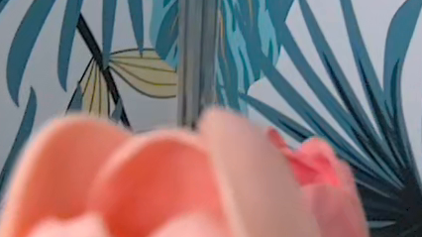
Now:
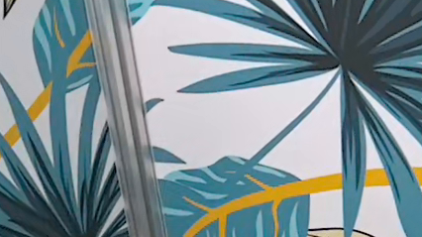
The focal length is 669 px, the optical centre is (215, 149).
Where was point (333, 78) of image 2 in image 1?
out of view
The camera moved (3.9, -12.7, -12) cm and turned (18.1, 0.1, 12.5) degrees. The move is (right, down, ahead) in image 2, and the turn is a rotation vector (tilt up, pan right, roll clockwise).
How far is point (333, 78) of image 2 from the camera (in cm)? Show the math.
In image 1: out of view, so can't triangulate
Depth ≈ 59.0 cm
